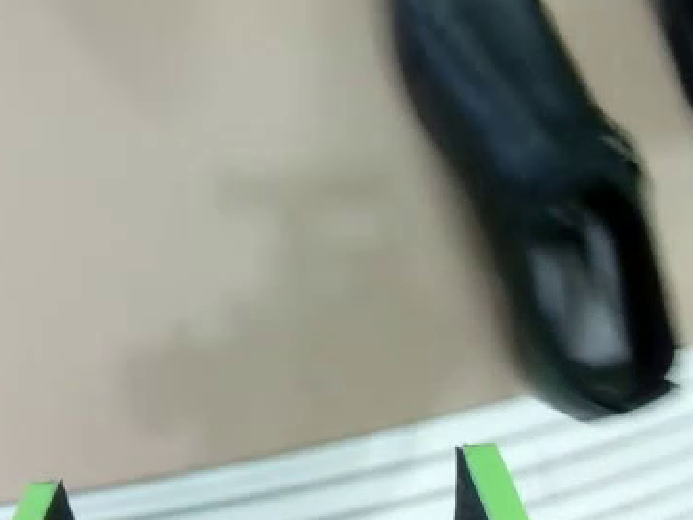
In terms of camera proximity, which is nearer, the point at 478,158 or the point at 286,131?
the point at 478,158

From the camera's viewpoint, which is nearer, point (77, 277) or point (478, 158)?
point (478, 158)

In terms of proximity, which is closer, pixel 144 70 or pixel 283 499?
pixel 144 70

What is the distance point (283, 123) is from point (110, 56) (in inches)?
3.81

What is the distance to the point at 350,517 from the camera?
50.1cm

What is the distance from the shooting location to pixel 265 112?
0.34 metres

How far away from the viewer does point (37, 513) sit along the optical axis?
0.12m

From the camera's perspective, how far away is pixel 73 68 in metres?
0.33

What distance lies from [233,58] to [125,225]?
0.10 metres

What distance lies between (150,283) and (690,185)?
304 mm

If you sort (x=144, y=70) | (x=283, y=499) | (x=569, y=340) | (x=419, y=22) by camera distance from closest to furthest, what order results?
(x=569, y=340) < (x=419, y=22) < (x=144, y=70) < (x=283, y=499)

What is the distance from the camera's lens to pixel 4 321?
334mm

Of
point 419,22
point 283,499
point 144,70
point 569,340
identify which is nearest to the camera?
point 569,340

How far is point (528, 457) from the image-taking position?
0.51 meters

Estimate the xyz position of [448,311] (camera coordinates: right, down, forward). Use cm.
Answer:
(5.3, 2.6, 35.7)

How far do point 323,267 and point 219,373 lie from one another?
0.247ft

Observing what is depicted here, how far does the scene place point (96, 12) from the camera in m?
0.33

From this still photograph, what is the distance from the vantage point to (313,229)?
1.144ft

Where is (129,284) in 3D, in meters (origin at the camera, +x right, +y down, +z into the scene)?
(-0.109, 0.012, 0.340)

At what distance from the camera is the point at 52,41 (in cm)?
33.1

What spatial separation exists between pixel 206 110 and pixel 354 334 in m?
0.14

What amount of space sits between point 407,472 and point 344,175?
0.26 meters

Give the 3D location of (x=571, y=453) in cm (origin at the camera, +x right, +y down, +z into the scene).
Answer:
(17.9, 14.9, 51.5)
